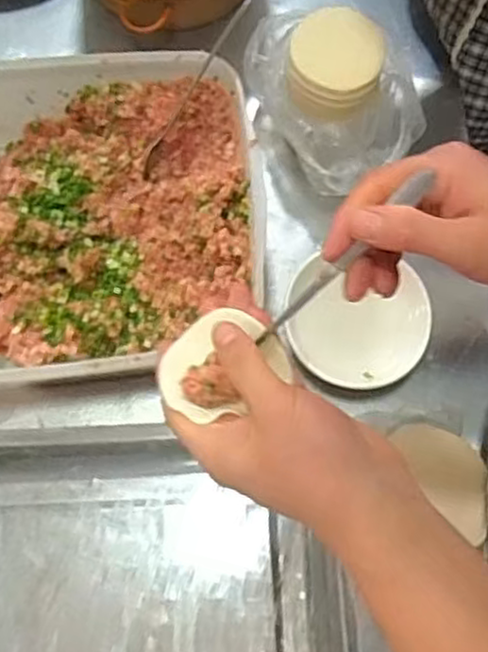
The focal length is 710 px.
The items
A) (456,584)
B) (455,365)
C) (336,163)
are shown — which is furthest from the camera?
(455,365)

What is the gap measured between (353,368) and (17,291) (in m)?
0.279

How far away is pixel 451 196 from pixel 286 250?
26.7cm

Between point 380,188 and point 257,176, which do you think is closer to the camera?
point 380,188

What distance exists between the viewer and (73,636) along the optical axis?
55.1 centimetres

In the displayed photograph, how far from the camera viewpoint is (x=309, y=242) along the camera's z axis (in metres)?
0.619

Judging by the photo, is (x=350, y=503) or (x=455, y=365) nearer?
(x=350, y=503)

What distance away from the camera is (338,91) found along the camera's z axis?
53.1 centimetres

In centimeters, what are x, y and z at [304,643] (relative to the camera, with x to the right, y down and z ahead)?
(4.4, 22.0, 54.3)

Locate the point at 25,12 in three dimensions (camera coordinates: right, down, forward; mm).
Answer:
(-214, -305, 657)

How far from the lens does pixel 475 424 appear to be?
2.541 ft

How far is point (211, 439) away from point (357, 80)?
0.989ft

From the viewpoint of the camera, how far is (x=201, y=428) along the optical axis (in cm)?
39.6

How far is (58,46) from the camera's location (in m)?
0.666

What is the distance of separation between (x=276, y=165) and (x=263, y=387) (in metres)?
0.324

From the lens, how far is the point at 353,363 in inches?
22.49

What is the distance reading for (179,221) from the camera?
1.927ft

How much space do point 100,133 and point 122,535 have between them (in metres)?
0.320

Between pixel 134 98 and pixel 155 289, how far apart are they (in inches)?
6.19

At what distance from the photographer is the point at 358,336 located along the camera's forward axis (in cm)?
56.8

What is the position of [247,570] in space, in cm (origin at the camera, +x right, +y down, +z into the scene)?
(0.3, 17.7, 56.1)

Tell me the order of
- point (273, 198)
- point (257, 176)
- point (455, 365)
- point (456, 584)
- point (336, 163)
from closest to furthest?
point (456, 584)
point (257, 176)
point (336, 163)
point (273, 198)
point (455, 365)

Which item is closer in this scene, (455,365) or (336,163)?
(336,163)
